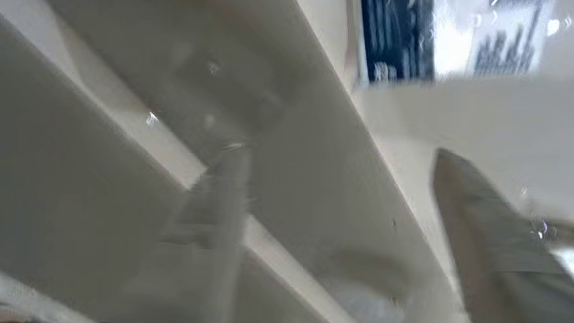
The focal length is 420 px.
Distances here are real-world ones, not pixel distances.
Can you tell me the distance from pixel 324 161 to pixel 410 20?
0.14 meters

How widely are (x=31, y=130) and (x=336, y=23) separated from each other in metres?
0.21

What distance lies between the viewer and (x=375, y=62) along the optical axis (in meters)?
0.26

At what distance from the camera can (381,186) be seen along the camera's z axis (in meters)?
0.37

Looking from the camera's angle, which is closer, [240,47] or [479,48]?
[479,48]

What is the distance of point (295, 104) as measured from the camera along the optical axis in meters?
0.33

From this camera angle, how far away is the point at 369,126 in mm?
340

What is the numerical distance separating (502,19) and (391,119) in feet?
0.38

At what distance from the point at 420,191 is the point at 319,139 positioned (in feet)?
0.38

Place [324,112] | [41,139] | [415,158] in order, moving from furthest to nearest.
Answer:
[415,158]
[324,112]
[41,139]

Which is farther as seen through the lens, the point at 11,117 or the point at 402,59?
the point at 11,117

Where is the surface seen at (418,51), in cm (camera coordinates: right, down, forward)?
(7.8, -6.5, 25.2)

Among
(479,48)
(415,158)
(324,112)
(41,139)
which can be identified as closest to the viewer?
(479,48)

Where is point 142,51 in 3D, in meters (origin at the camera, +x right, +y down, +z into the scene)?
(-0.097, -0.074, 0.295)

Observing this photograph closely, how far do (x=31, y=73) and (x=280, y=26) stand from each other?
16.3cm

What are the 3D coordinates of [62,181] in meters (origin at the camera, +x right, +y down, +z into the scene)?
(-0.132, 0.012, 0.254)

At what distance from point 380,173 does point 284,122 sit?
0.10 metres

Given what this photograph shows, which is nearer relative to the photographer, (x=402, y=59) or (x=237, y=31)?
(x=402, y=59)

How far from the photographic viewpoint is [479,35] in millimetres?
243

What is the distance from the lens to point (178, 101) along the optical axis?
315 millimetres

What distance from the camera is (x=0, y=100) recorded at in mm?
275

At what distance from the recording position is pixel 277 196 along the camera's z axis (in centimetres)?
30.9

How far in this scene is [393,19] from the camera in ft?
0.79
